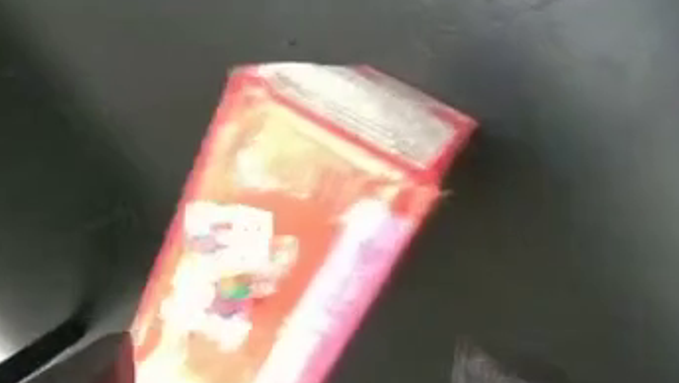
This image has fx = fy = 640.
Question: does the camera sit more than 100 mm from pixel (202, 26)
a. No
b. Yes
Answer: b

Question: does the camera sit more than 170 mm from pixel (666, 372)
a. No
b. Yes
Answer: b

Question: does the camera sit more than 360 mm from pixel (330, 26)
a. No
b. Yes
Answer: a

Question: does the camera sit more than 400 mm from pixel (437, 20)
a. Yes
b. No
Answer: b

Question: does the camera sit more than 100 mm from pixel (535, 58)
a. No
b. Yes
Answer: b

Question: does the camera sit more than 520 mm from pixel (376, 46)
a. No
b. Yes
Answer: a

